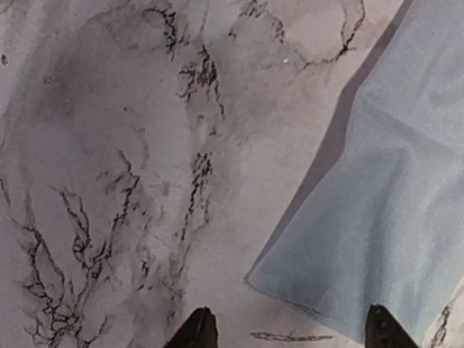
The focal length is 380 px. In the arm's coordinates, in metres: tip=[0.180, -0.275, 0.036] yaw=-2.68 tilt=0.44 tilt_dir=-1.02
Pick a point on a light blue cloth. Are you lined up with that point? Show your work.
Light blue cloth: at (437, 154)
Where the gripper would land: (294, 285)
Error right in the picture: about 0.047 m
Error up in the picture: about 0.043 m
Picture right, in the arm's axes = (cos(yaw), sin(yaw)) = (cos(-2.68), sin(-2.68)) = (-0.895, -0.445)
Picture up, in the arm's axes = (-sin(yaw), cos(yaw)) = (0.445, -0.895)
Move = error right * picture right + error up * picture up = 0.047 * (-0.895, -0.445) + 0.043 * (0.445, -0.895) = (-0.023, -0.059) m
Goal = tip + move = (0.180, -0.275) + (-0.023, -0.059) = (0.157, -0.334) m
Distance to move = sqrt((-0.023)^2 + (-0.059)^2) = 0.063 m
Lined up (within 0.02 m)? 0.063 >= 0.02, so no
